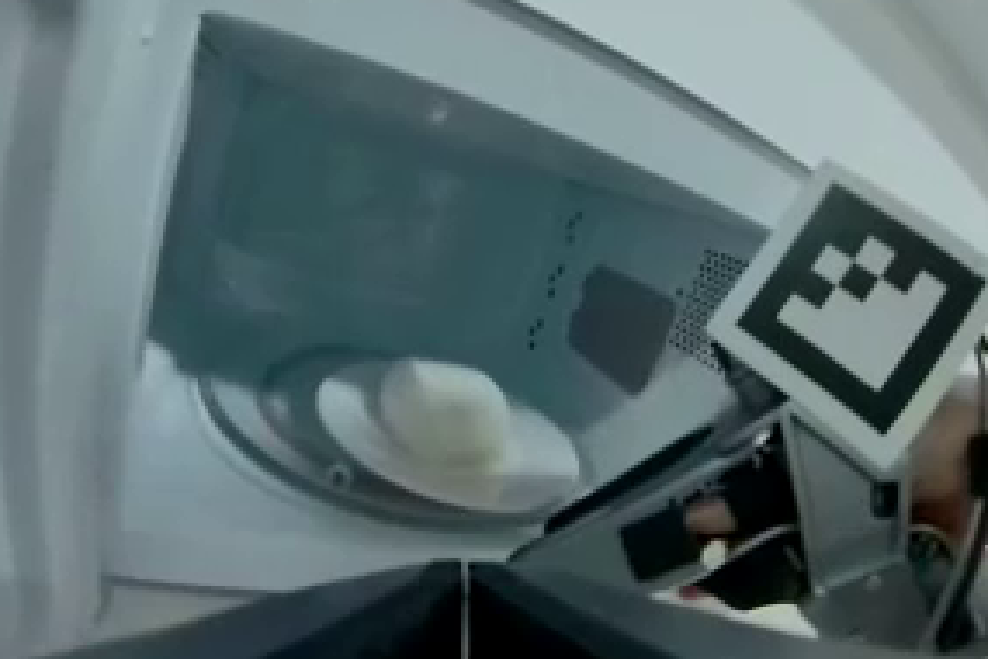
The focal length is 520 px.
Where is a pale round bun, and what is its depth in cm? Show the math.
Location: (442, 411)
Endpoints: (379, 416), (511, 416)
Size in pixels = 511 - 379 = 132 px
Real size ≈ 6.9 cm
Distance from the camera = focal length × real size / size in pixels = 520 × 6.9 / 132 = 27.2 cm
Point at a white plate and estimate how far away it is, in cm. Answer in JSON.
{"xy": [539, 473], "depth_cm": 27.1}
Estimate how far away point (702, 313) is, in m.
0.295
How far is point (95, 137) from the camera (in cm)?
9.7
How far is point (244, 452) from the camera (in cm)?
21.9
